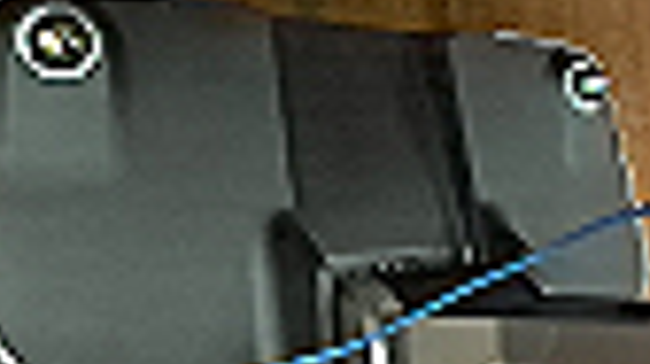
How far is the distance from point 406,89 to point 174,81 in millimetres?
248

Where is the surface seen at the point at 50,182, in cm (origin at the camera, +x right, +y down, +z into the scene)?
(-19.0, 0.0, 50.0)

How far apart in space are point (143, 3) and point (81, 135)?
120 millimetres

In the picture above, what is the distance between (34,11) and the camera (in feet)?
1.667

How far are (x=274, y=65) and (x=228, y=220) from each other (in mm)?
141

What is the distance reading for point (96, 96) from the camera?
20.61 inches

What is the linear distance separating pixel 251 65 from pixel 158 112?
0.089 m

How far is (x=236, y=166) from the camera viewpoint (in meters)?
0.554

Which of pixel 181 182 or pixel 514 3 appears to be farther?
pixel 514 3

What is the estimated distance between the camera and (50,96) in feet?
1.675

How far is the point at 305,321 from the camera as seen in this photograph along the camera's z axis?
0.522 m

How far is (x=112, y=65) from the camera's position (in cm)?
53.6

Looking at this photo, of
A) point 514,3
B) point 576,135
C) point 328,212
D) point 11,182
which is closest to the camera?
point 11,182

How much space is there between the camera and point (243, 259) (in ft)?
1.760

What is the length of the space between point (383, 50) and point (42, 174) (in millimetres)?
353

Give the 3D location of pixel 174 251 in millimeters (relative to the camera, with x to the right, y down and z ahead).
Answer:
(-109, 50, 520)

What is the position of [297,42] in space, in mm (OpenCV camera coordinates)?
(-25, -132, 663)

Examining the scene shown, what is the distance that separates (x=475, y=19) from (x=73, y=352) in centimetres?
82.3

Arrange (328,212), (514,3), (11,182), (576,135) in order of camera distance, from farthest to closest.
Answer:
(514,3) > (576,135) > (328,212) > (11,182)

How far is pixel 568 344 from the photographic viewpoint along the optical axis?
1.193 feet

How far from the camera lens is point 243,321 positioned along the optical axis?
527 millimetres

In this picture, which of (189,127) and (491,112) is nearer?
(189,127)
